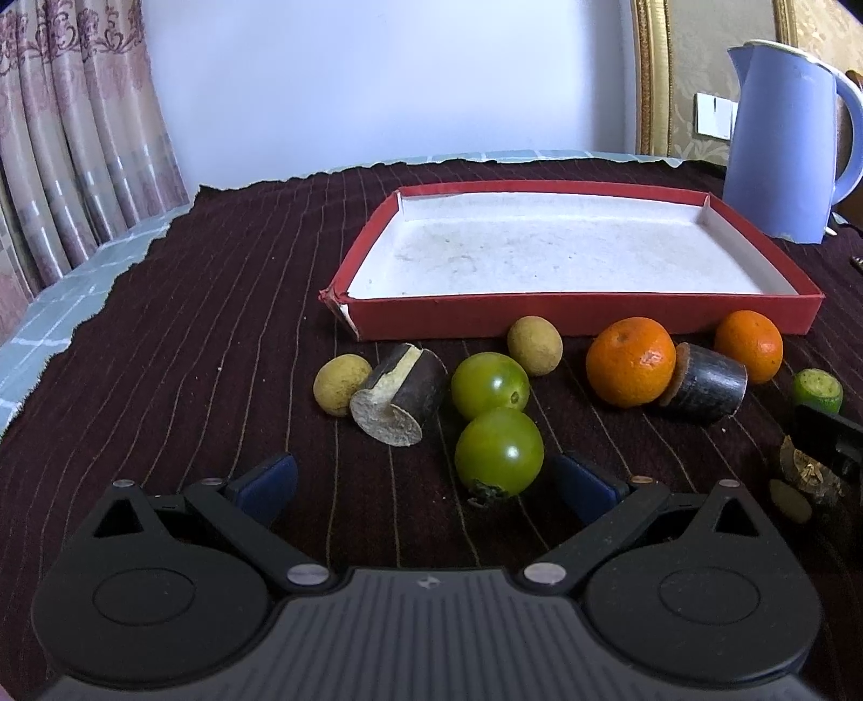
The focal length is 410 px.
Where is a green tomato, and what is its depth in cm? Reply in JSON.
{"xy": [486, 380], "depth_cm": 16.3}
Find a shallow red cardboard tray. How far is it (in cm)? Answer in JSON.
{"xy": [397, 317], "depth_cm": 21.3}
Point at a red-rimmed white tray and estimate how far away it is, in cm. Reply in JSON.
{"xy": [447, 259], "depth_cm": 30.1}
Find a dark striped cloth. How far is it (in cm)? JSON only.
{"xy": [190, 378], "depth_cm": 22.6}
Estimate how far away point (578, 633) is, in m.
0.044
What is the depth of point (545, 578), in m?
0.059
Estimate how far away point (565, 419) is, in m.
0.174
